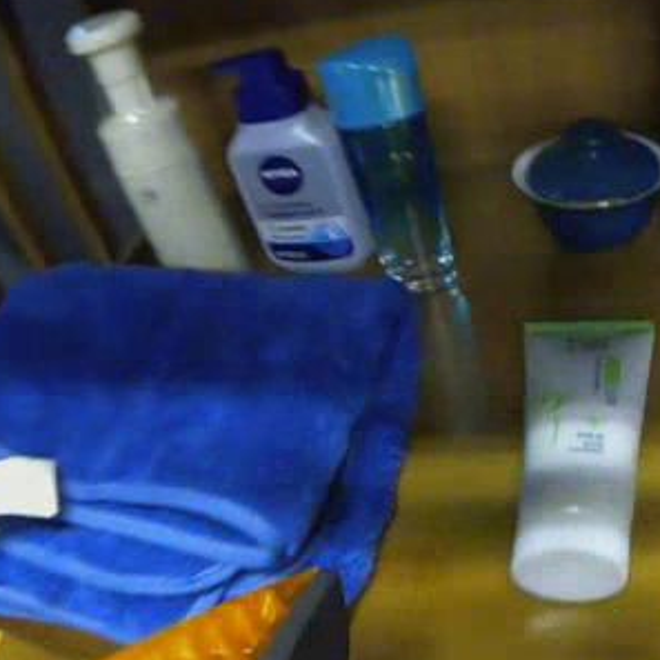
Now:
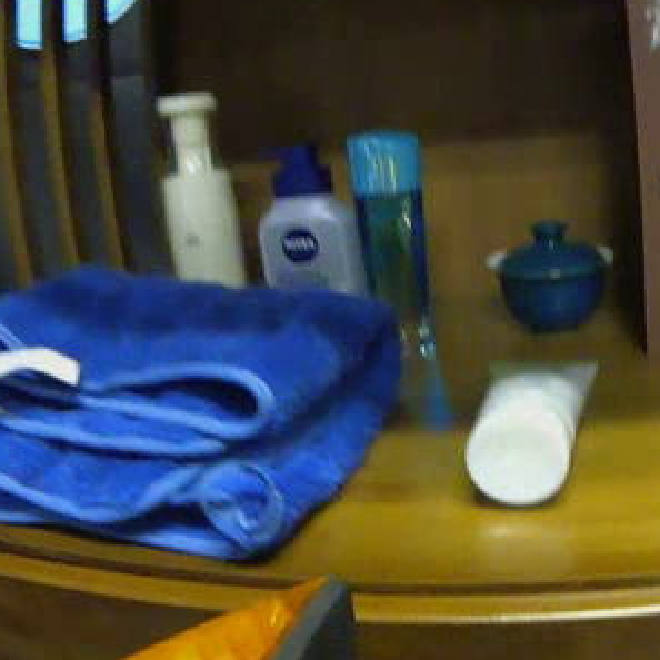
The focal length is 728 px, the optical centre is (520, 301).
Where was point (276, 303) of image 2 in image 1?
[260, 316]
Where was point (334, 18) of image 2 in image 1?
out of view
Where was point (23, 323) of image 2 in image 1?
out of view
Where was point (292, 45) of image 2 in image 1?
out of view
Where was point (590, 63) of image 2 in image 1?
out of view
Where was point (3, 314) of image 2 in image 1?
out of view
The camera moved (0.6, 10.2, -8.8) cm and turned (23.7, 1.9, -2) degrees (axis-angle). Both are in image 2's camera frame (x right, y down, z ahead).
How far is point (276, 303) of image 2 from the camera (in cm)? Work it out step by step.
Same point in image 1: (260, 316)
Lens distortion: too large to triangulate
Depth by eye: about 30.7 cm
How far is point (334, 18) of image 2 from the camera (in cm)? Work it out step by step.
Same point in image 1: out of view, so can't triangulate
Depth by eye: about 48.1 cm
